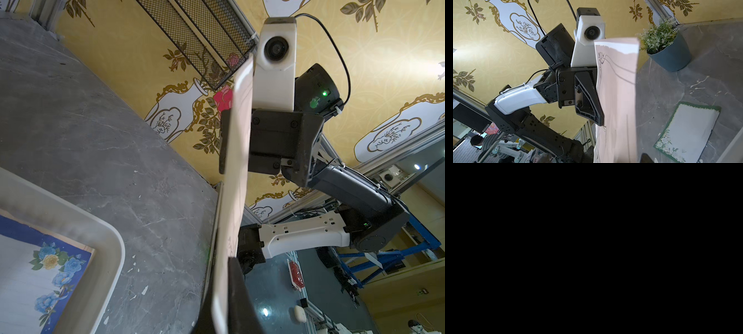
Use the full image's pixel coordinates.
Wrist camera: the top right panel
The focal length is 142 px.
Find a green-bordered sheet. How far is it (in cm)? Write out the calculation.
Position in the image: (689, 134)
Opposite edges: (672, 159), (704, 105)
Span in the image = sqrt((704 - 672)^2 + (159 - 105)^2) = 63 px
True span: about 16.8 cm
Depth = focal length * true span / span in the image = 142 * 16.8 / 63 = 37.9 cm
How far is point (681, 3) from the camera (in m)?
0.644
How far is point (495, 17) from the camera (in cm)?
63.8
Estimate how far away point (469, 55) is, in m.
0.668
